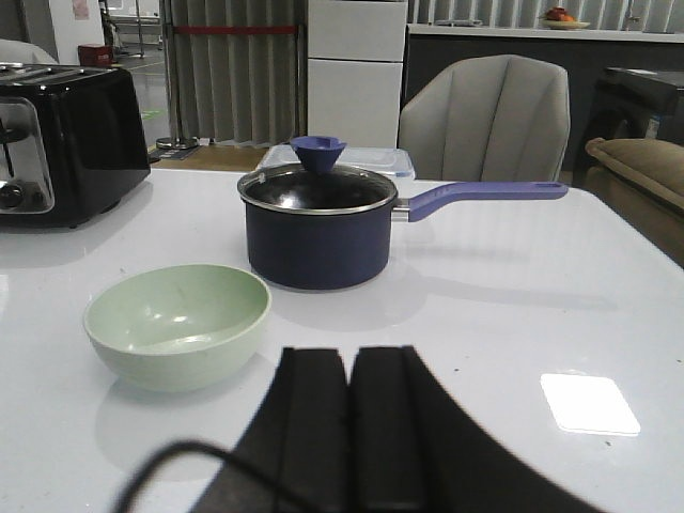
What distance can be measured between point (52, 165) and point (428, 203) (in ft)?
1.447

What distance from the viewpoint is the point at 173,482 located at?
326 mm

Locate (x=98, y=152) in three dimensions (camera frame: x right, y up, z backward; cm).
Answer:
(-31.5, 12.1, -69.6)

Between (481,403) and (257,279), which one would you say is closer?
(481,403)

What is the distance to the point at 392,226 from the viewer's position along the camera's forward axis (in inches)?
28.56

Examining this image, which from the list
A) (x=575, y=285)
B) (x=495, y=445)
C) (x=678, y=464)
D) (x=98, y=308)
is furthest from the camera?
(x=575, y=285)

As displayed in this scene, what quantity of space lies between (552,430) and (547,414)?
1.7cm

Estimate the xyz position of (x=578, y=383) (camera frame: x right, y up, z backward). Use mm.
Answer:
(194, -112, -428)

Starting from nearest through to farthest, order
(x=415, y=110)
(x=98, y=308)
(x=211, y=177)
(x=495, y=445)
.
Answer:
(x=495, y=445)
(x=98, y=308)
(x=211, y=177)
(x=415, y=110)

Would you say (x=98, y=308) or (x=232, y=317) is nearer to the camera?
(x=98, y=308)

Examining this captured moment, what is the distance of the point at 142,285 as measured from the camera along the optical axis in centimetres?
45.6

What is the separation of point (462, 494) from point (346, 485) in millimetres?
16

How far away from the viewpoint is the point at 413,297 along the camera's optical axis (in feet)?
1.798

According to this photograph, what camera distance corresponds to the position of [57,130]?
61.6cm

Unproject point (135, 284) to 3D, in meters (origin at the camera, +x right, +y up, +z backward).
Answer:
(-0.173, -0.035, -0.451)

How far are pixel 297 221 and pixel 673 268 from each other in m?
0.459

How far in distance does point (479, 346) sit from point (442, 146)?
4.193 ft

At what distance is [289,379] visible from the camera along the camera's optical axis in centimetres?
9.8

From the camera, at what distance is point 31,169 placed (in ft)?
2.072

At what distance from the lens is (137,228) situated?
2.257 feet

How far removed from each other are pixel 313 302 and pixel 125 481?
9.68 inches

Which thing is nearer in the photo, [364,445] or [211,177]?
[364,445]

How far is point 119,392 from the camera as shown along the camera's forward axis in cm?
40.0
